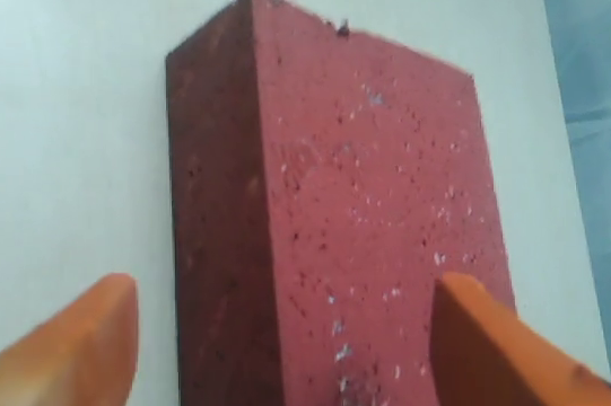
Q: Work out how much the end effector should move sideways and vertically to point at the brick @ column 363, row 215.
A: 0.8 inches right and 0.1 inches up.
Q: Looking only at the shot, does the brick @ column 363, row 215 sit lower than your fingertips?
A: No.
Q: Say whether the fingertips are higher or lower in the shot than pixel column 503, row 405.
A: The fingertips are higher in the shot.
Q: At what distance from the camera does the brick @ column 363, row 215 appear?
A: Somewhere near 6.3 inches.
